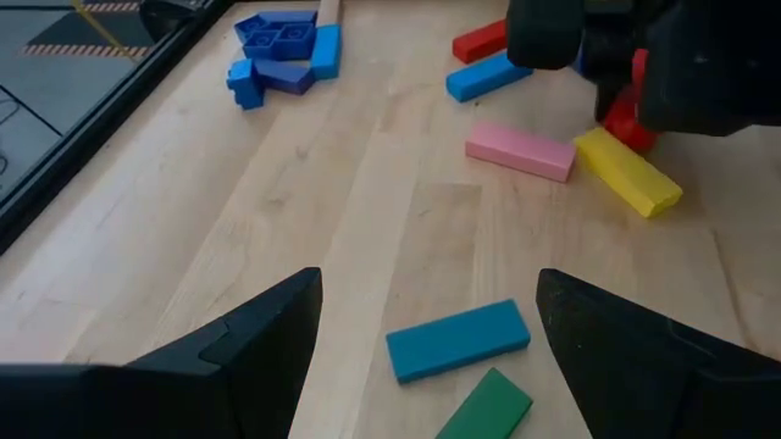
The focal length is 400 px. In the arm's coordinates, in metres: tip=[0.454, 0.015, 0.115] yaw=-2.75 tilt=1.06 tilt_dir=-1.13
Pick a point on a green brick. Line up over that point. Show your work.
Green brick: at (485, 406)
Going straight down, the gripper lands at: (438, 410)
Error right in the image ≈ 0.022 m
Error up in the image ≈ -0.002 m
Image right, in the arm's axes = (cos(yaw), sin(yaw)) = (cos(-2.75), sin(-2.75)) = (-0.924, -0.382)
Image up, in the arm's axes = (-sin(yaw), cos(yaw)) = (0.382, -0.924)
Move = error right · image right + error up · image up = 0.022 · (-0.924, -0.382) + (-0.002) · (0.382, -0.924) = (-0.021, -0.007) m
New position = tip + move = (0.454, 0.015) + (-0.021, -0.007) = (0.433, 0.008) m
Length of the move = √((-0.021)² + (-0.007)²) = 0.022 m
Lined up already (within 0.02 m)? 0.022 ≥ 0.02, so no
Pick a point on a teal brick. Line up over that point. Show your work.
Teal brick: at (458, 339)
Going straight down, the gripper lands at: (438, 410)
Error right in the image ≈ 0.013 m
Error up in the image ≈ 0.031 m
Image right, in the arm's axes = (cos(yaw), sin(yaw)) = (cos(-2.75), sin(-2.75)) = (-0.924, -0.382)
Image up, in the arm's axes = (-sin(yaw), cos(yaw)) = (0.382, -0.924)
Move = error right · image right + error up · image up = 0.013 · (-0.924, -0.382) + 0.031 · (0.382, -0.924) = (0.000, -0.034) m
New position = tip + move = (0.454, 0.015) + (0.000, -0.034) = (0.454, -0.019) m
Length of the move = √(0.000² + (-0.034)²) = 0.034 m
Lined up already (within 0.02 m)? 0.034 ≥ 0.02, so no
